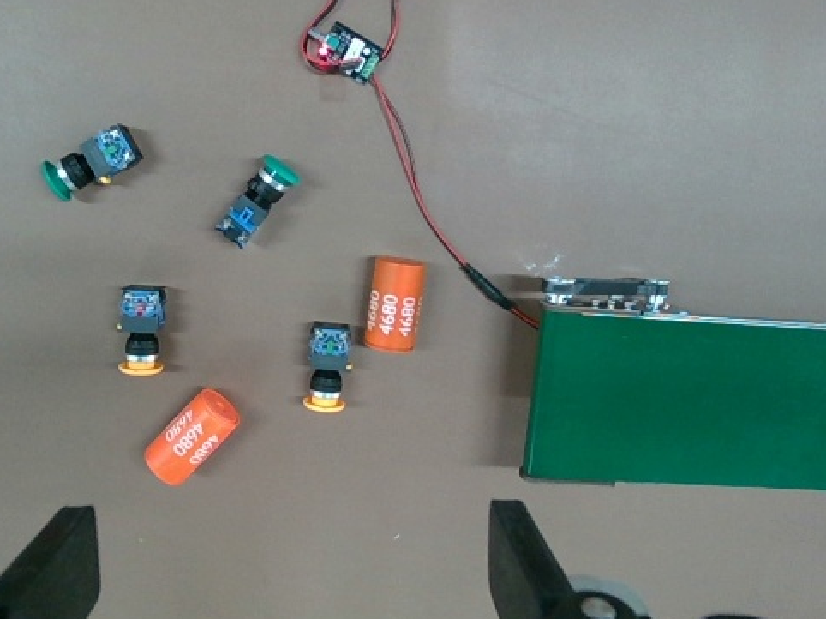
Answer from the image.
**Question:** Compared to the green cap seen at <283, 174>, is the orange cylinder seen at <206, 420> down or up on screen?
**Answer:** down

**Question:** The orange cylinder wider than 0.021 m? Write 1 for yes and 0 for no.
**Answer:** 1

